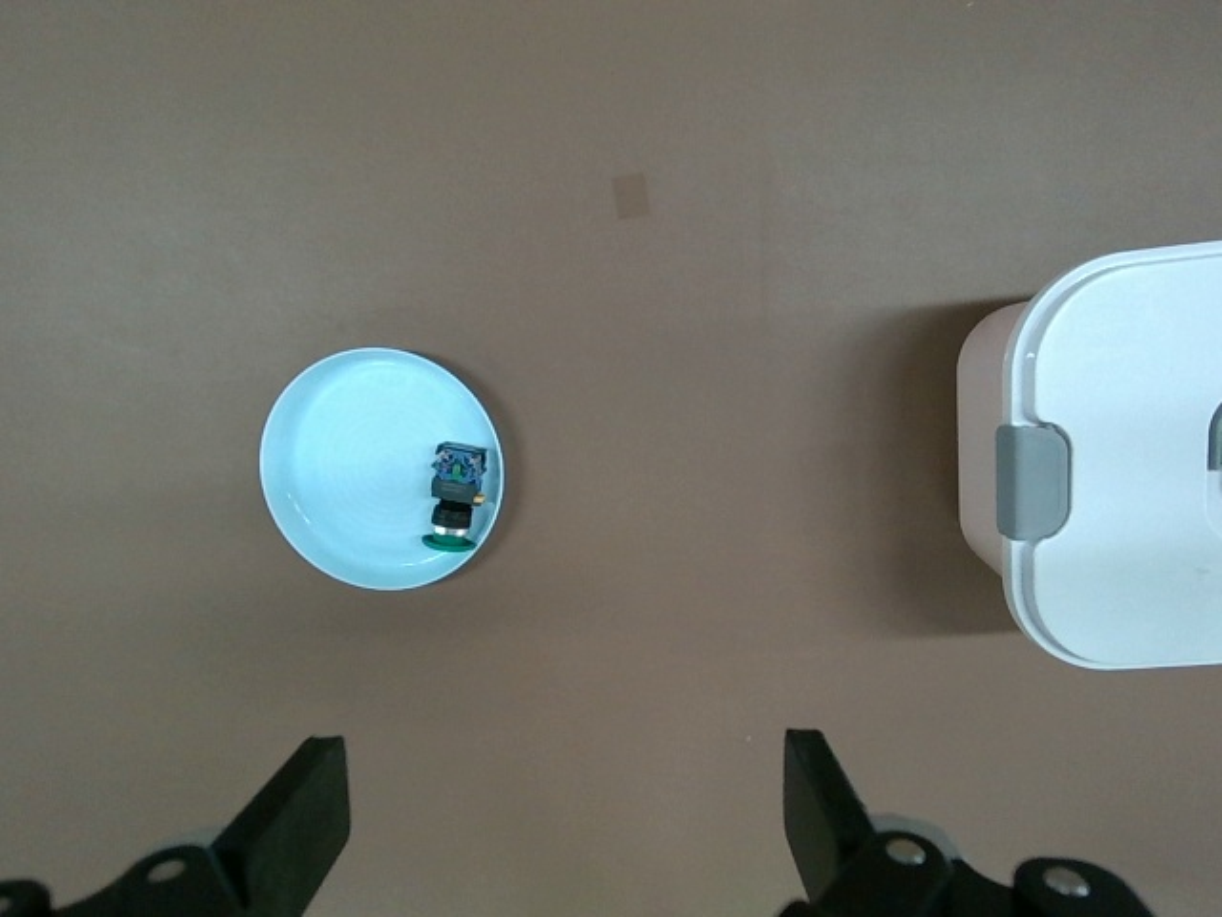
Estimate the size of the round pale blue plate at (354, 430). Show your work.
True span ≈ 18.3 cm
Opposite edges: (260, 469), (501, 469)
Apparent span = 501 - 260 = 241 px
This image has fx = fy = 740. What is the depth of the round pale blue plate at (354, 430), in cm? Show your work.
Depth = focal length * true span / apparent span = 740 * 18.3 / 241 = 56.2 cm
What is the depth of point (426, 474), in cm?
56.6
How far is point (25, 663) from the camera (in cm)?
60.7
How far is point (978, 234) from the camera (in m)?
0.53
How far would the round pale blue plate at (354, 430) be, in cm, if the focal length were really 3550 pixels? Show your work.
Depth = focal length * true span / apparent span = 3550 * 18.3 / 241 = 269.6 cm
